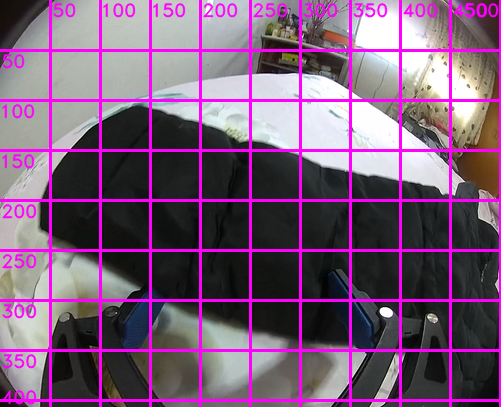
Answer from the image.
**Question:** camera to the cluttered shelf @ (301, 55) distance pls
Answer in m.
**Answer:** Looks like 1.139 meters.

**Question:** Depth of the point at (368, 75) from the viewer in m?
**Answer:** 1.153 meters or so.

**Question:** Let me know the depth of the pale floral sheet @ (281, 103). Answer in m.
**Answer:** Approximately 0.210 meters.

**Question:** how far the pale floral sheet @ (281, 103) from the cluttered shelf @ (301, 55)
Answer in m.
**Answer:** 1.548 meters

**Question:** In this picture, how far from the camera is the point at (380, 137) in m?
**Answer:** It's about 0.254 meters away.

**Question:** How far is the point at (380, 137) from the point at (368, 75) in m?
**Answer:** Just about 1.715 meters.

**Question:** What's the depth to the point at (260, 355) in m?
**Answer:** The camera is 0.067 meters from the point at (260, 355).

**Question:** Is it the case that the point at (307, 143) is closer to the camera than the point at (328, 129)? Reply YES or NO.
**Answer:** YES

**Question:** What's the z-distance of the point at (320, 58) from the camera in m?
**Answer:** Depth: 1.108 meters.

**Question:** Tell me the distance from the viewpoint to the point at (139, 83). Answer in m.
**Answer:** Close to 0.687 meters.

